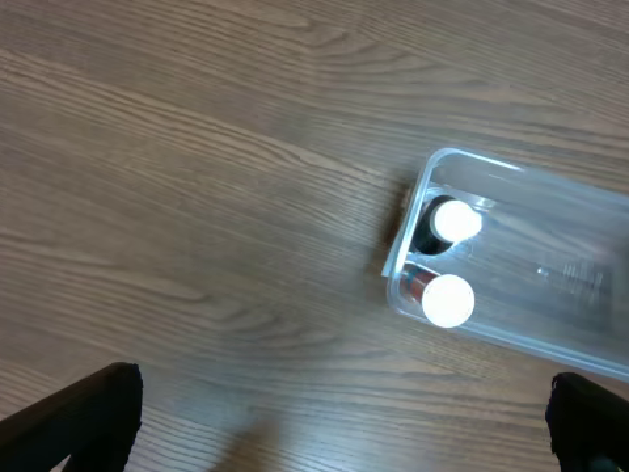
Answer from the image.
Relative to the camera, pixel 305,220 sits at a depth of 16.3 inches.
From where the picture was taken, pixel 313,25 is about 16.5 inches away.
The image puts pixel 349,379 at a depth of 16.1 inches.
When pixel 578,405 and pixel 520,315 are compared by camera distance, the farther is pixel 520,315.
